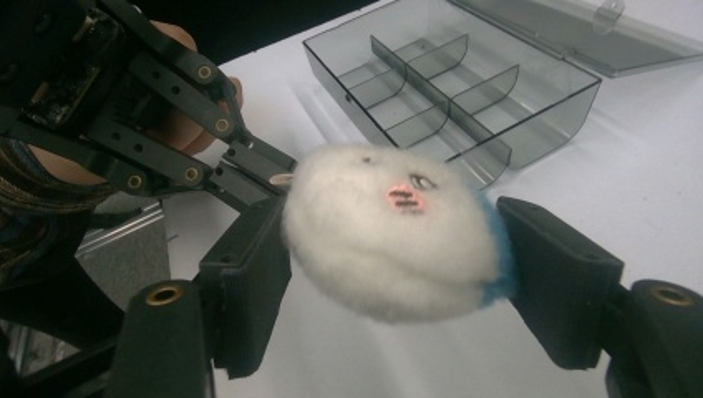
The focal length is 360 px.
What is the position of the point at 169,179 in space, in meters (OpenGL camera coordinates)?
(-0.071, 0.007, -0.140)

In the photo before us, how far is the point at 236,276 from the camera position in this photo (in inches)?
2.53

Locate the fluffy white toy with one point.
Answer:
(390, 241)

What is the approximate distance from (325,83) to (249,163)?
0.193 meters

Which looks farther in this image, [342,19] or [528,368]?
[342,19]

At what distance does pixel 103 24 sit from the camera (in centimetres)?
13.3

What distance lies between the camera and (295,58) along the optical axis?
0.370 m

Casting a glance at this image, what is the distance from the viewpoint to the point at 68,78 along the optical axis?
0.431 feet

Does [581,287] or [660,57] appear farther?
[660,57]

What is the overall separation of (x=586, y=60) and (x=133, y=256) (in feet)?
4.271

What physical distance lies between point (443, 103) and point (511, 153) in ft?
0.203

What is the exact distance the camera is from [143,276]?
1109mm

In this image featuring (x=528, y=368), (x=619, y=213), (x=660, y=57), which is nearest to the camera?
(x=528, y=368)

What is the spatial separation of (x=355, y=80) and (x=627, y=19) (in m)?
0.237

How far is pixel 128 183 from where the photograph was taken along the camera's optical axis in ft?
0.449

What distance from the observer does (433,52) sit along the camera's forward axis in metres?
0.291

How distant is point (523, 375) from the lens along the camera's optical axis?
16.2 centimetres

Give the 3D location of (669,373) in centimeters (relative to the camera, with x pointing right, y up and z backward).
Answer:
(4.2, -2.3, -4.7)
